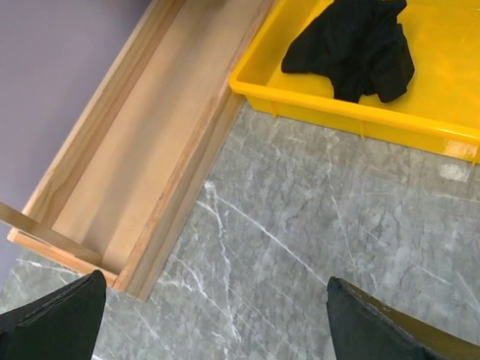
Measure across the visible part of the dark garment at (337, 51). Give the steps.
Physical span ≈ 16.3 cm
Edge pixels: (287, 51), (408, 51)
Span in pixels = 408 - 287 = 121 px
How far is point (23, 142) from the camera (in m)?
0.577
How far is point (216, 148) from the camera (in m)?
0.538
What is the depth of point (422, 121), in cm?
38.7
